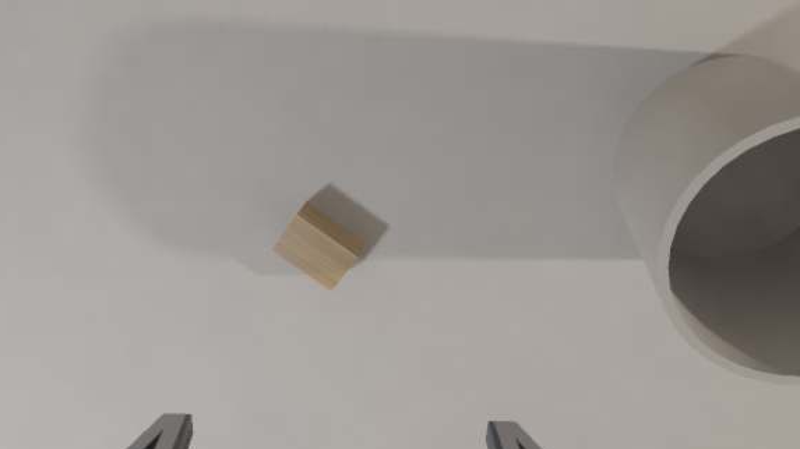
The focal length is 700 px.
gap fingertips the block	13.8 cm.
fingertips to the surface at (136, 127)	Left: 9.0 cm; up: 2.4 cm; forward: 16.9 cm.
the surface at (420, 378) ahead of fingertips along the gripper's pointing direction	14.3 cm.
